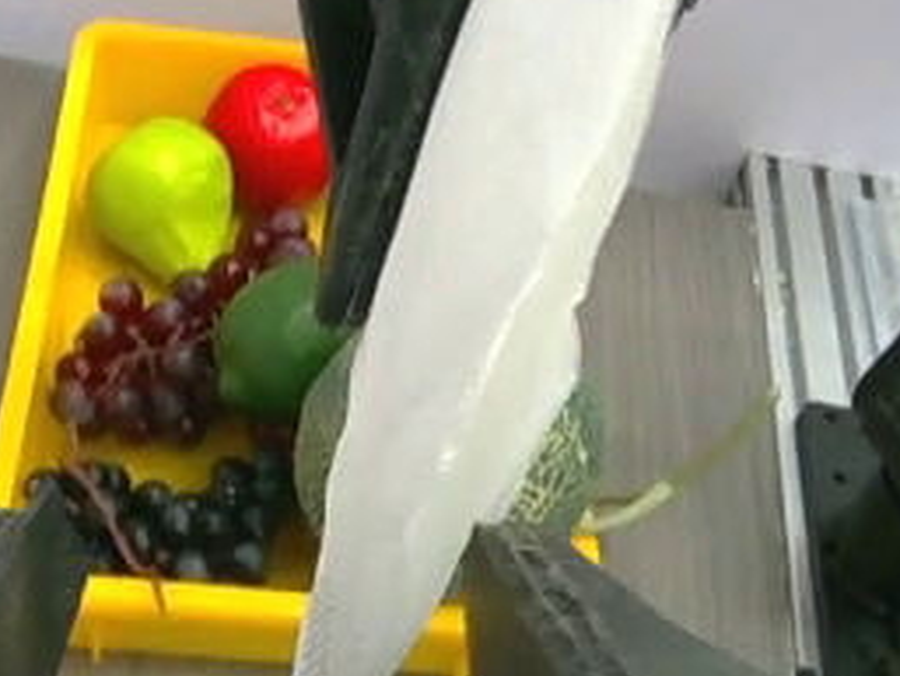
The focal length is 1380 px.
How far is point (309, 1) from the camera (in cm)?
21.4
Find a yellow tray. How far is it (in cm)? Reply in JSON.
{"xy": [131, 71], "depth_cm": 75.7}
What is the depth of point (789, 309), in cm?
76.4
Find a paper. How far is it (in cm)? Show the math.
Location: (467, 366)
Edge pixels: (433, 119), (627, 179)
Span in pixels = sqrt((627 - 433)^2 + (179 - 119)^2) = 203 px
True span ≈ 2.0 cm
Distance from the camera = focal length * true span / span in pixels = 1380 * 2.0 / 203 = 13.6 cm
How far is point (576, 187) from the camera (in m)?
0.13
